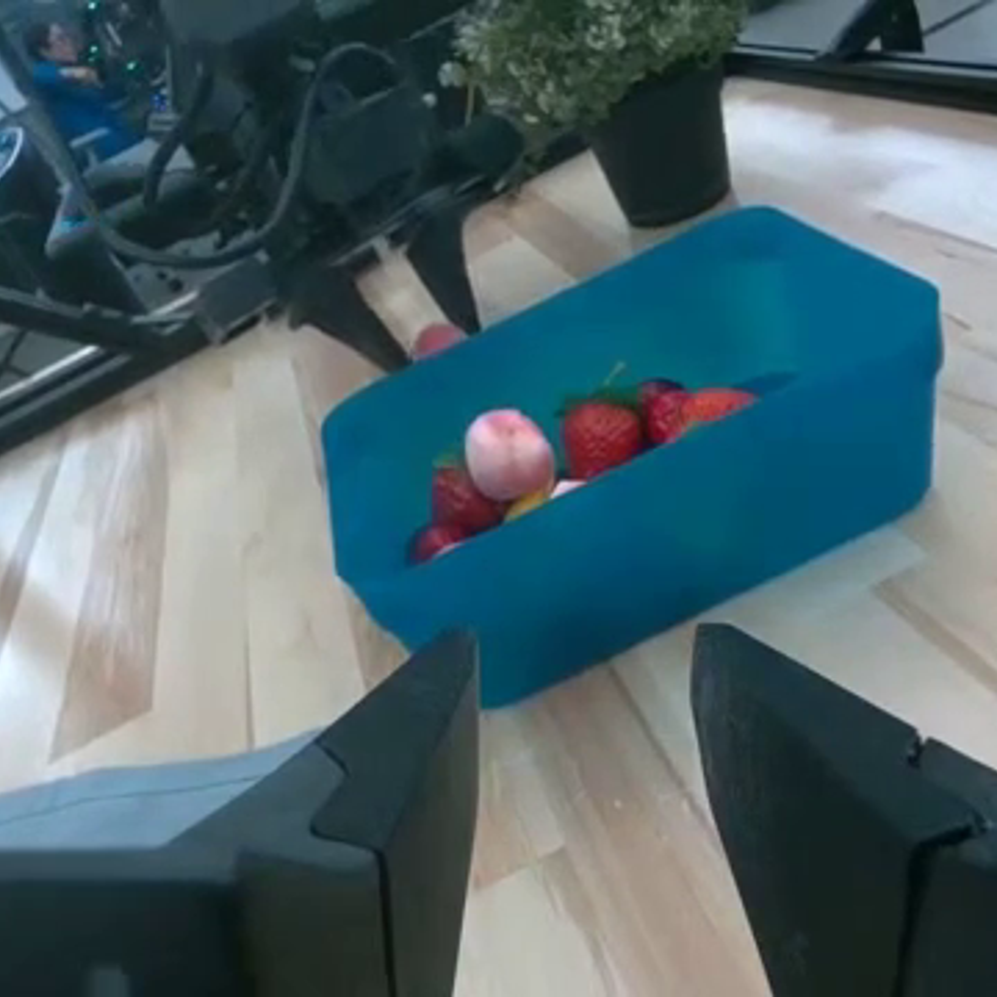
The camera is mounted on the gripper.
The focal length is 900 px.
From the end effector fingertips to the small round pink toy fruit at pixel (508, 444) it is 21 cm.
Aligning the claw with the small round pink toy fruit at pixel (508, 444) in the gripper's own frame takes 1 cm to the left and 4 cm down.
